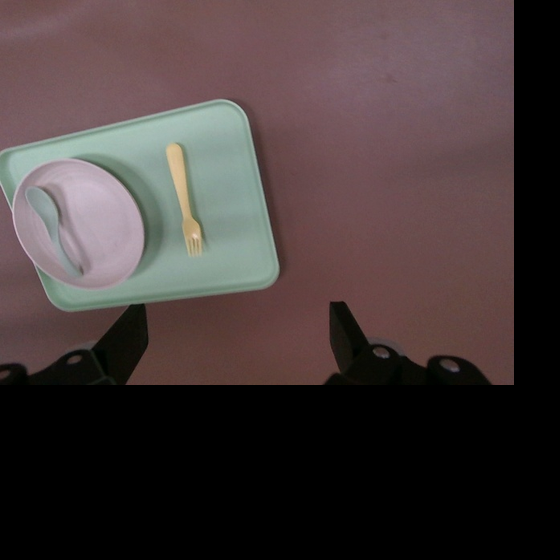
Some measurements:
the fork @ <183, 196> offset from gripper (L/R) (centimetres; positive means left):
+9.0
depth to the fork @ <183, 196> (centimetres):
42.7
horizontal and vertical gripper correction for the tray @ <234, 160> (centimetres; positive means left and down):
+1.9, -7.4
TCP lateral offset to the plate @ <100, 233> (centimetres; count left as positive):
+22.0
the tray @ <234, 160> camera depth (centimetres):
40.8
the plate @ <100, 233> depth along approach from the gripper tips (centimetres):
29.2
